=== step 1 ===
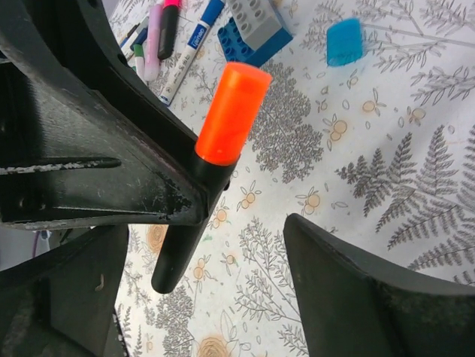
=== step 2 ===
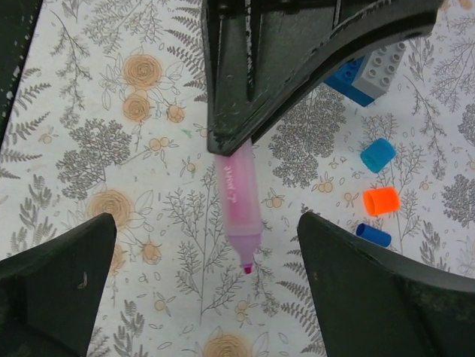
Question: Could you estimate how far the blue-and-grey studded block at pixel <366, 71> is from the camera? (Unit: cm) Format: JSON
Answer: {"value_cm": 33.3}

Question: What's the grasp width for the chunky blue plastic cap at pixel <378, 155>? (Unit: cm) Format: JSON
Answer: {"value_cm": 3.5}

